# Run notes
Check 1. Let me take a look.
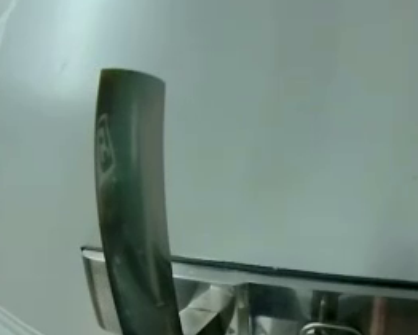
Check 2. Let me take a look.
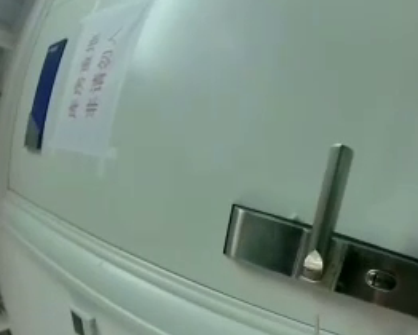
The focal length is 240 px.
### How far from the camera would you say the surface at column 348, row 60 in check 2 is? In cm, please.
25.4

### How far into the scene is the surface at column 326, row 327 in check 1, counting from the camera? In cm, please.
9.3

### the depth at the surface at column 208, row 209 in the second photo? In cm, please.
33.1

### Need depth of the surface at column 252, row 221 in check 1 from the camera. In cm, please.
12.4

